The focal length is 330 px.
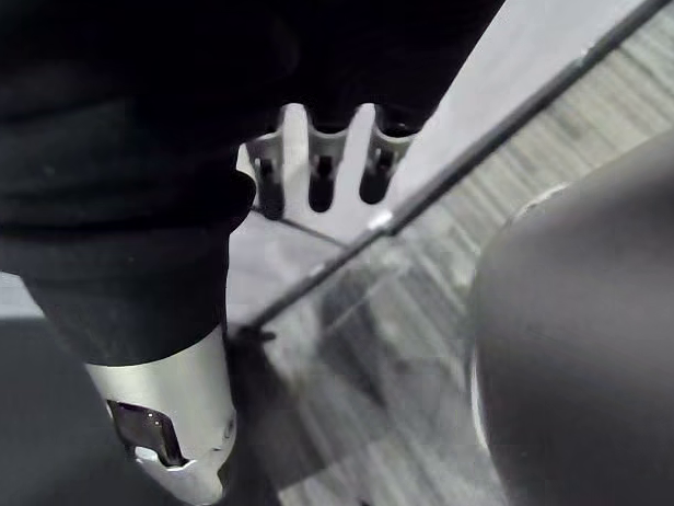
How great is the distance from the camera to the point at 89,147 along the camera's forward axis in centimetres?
4.0

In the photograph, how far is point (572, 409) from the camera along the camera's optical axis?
0.365 ft

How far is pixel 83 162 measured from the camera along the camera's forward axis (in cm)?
4.1

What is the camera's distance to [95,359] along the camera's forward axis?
0.057 m

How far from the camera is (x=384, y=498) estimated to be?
0.586 m

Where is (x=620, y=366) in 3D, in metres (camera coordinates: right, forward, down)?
(0.085, 0.100, 0.034)

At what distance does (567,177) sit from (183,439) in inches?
24.73

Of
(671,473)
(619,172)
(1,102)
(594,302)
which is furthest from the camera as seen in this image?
(619,172)

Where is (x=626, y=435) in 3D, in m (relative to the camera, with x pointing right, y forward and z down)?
(0.084, 0.096, 0.053)

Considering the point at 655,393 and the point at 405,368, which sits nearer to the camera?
the point at 655,393

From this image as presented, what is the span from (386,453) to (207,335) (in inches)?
25.34

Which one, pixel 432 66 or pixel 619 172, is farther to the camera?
pixel 619 172

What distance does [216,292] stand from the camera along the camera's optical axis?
0.067 metres

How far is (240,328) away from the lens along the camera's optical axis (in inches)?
22.96

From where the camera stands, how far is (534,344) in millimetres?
126

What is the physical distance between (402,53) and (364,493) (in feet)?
2.386

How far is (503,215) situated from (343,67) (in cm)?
56.7

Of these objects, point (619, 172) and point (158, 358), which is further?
point (619, 172)

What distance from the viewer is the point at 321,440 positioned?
0.650m

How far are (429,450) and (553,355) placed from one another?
1.790 feet

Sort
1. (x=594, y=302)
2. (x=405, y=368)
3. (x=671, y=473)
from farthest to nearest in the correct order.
(x=405, y=368)
(x=594, y=302)
(x=671, y=473)

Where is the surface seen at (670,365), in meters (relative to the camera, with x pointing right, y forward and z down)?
(0.091, 0.091, 0.031)

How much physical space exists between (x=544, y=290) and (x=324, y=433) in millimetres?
631
